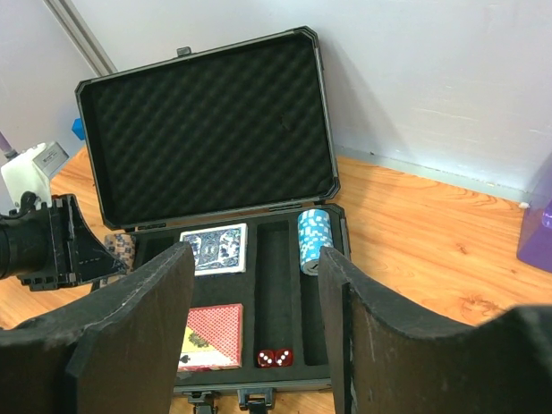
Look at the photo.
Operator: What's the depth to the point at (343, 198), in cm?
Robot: 54.3cm.
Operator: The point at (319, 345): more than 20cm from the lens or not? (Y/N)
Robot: Y.
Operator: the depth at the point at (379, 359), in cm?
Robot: 6.2cm.
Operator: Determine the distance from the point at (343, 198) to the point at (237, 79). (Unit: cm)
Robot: 21.7cm.
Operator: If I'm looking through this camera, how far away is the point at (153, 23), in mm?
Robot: 614mm.
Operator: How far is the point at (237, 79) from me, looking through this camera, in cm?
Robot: 48.4cm.
